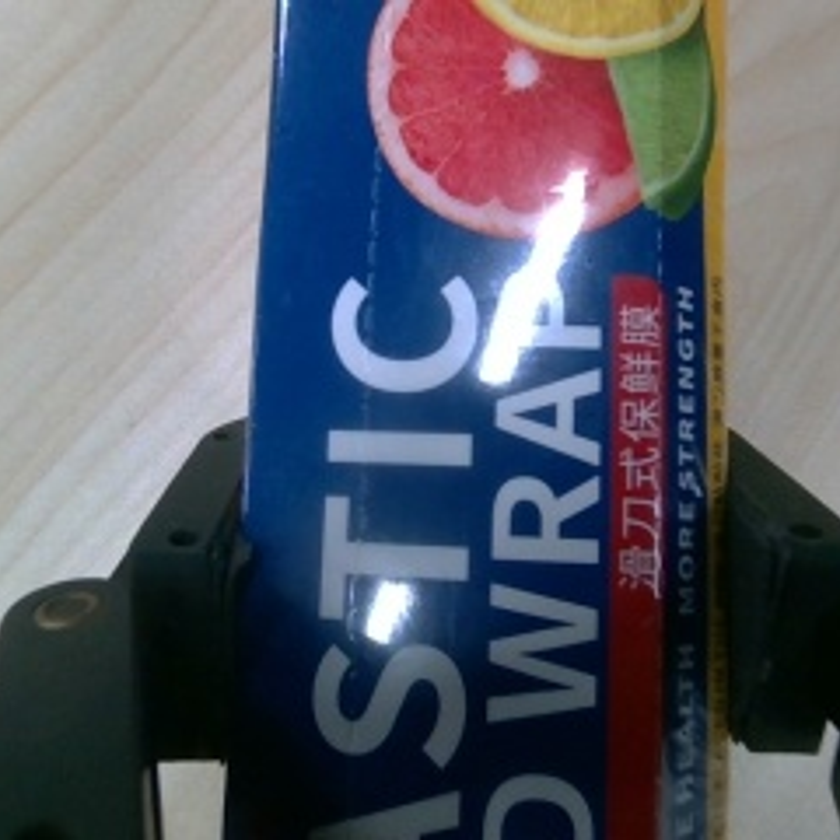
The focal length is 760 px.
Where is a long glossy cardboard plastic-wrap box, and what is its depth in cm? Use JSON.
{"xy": [477, 645], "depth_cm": 7.3}
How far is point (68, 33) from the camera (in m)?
0.151
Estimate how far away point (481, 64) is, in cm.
7.9
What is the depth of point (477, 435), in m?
0.075
